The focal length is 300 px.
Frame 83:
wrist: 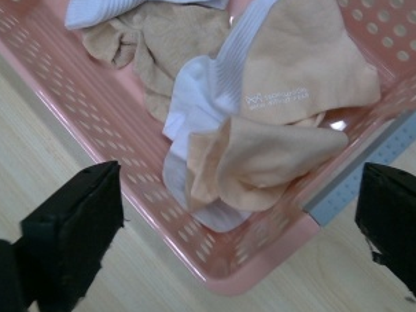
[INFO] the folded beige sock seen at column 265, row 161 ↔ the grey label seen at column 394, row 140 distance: 70 mm
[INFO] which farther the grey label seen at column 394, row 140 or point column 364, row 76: point column 364, row 76
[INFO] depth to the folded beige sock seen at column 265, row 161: 185 mm
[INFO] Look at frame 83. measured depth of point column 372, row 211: 85 mm
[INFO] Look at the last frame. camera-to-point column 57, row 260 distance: 63 mm
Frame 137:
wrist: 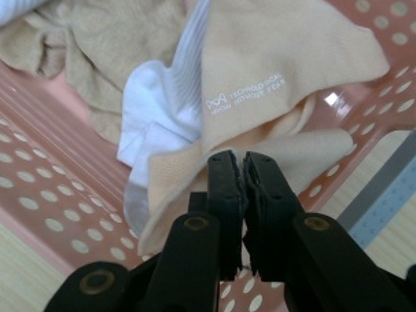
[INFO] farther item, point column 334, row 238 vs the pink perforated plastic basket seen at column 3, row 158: the pink perforated plastic basket seen at column 3, row 158
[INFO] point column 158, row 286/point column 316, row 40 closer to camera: point column 158, row 286
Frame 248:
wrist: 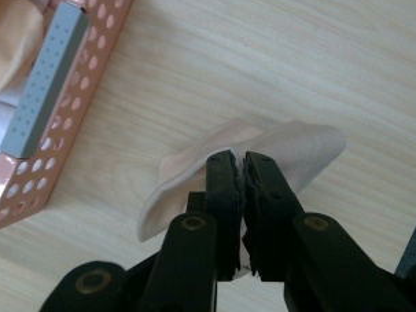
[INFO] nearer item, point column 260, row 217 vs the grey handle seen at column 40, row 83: point column 260, row 217
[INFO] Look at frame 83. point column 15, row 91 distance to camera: 269 mm
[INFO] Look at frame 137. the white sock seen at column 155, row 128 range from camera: 181 mm
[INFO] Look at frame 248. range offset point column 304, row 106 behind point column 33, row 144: 69 mm
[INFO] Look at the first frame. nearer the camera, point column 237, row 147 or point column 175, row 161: point column 237, row 147
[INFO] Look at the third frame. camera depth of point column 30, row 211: 210 mm
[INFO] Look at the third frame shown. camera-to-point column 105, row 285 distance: 55 mm
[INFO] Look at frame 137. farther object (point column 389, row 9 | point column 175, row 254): point column 389, row 9
